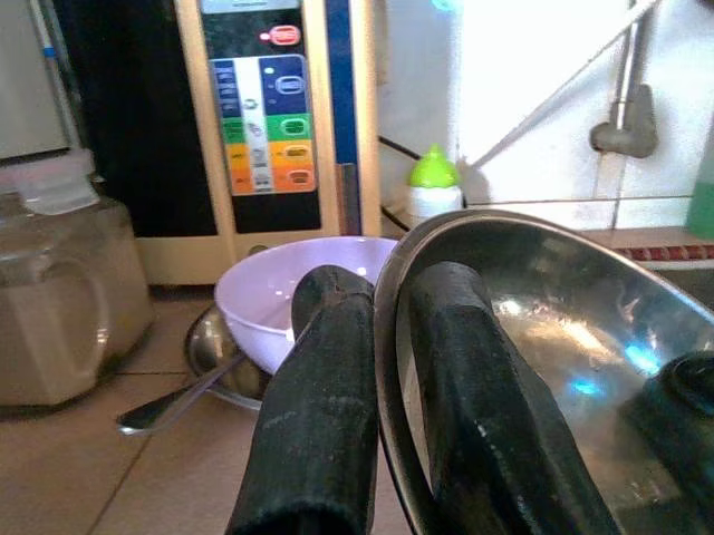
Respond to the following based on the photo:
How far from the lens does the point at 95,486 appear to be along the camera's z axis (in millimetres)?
224

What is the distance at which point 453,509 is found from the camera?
0.206ft

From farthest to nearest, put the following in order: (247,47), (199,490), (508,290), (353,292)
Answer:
(247,47) > (199,490) > (508,290) > (353,292)

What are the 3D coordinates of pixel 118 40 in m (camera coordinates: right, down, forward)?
(-0.171, -0.161, 0.317)

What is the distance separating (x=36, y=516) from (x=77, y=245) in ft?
0.457

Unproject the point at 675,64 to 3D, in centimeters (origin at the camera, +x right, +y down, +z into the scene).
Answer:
(33.6, -21.6, 47.5)

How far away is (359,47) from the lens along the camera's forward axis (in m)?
0.320

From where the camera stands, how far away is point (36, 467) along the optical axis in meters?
0.237

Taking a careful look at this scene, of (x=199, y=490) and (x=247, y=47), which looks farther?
(x=247, y=47)

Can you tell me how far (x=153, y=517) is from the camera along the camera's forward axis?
0.206 m

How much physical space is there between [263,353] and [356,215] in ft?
0.534

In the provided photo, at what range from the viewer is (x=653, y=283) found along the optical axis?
181 millimetres

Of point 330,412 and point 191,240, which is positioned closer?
point 330,412

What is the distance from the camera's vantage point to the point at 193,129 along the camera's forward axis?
13.32 inches

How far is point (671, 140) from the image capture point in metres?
0.503

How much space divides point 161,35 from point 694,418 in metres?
0.371

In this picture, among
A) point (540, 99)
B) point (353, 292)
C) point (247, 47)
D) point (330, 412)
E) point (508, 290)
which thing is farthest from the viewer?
point (540, 99)

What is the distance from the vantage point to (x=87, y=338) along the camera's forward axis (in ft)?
0.892

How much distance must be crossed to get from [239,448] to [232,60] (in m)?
0.260

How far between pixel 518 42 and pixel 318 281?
18.57 inches

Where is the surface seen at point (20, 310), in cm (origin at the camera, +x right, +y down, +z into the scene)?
(-18.4, 2.4, 24.3)

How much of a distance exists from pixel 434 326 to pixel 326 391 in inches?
0.97
